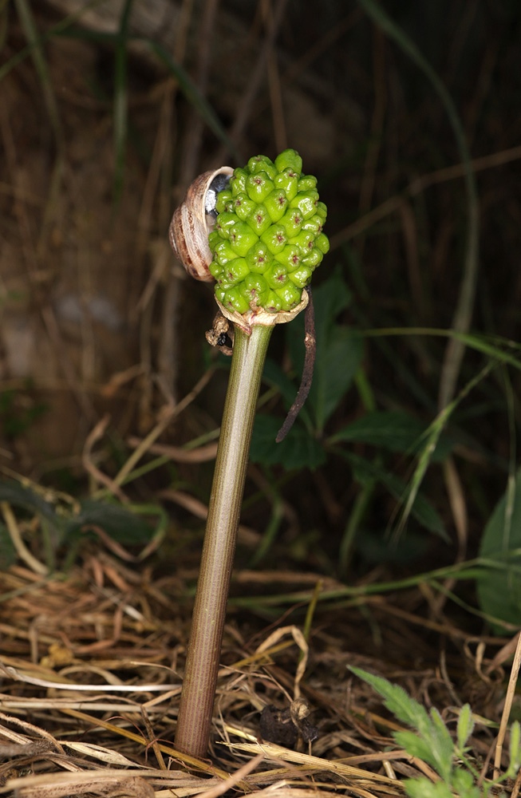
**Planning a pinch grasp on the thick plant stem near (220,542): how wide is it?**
0.007 m

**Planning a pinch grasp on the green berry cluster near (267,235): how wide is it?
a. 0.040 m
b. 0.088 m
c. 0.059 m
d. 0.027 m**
d

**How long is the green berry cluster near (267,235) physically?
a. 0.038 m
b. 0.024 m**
a

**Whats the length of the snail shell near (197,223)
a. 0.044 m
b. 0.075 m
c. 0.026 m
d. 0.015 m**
c

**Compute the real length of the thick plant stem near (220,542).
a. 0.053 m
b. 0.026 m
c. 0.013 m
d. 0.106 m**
d

